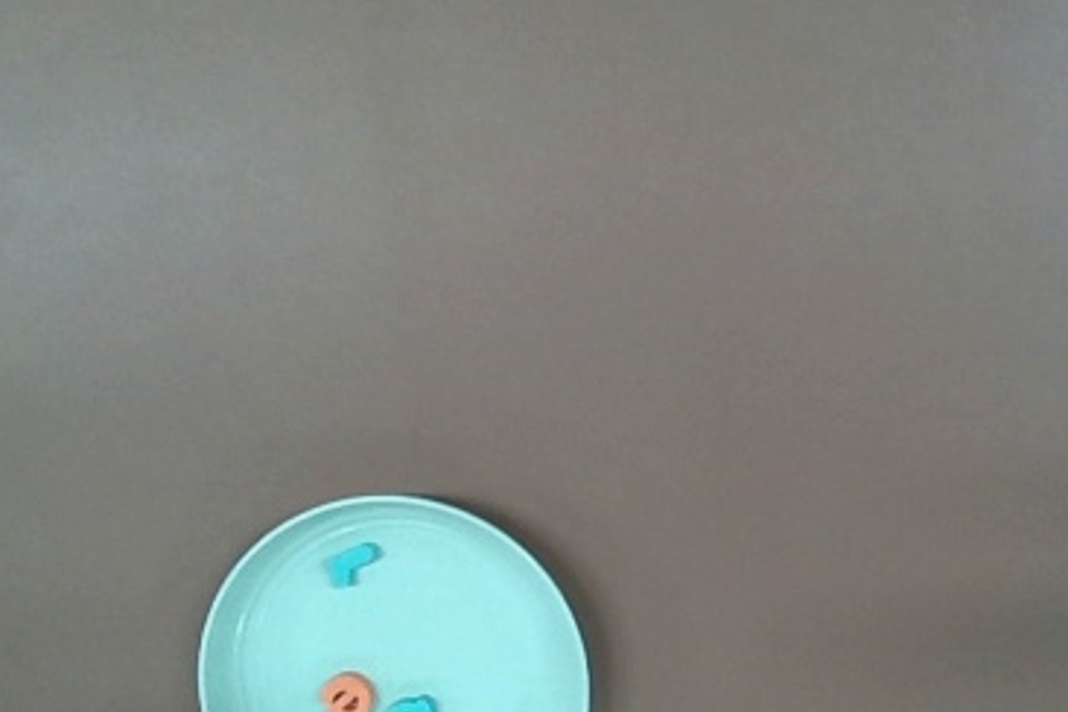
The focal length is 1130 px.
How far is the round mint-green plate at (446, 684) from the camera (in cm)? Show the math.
Actual span ≈ 19.9 cm
Opposite edges: (199, 684), (590, 684)
Apparent span = 590 - 199 = 391 px
Depth = focal length · actual span / apparent span = 1130 · 19.9 / 391 = 57.5 cm
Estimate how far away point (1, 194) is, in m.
0.562
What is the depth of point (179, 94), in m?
0.553
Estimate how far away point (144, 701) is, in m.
0.599
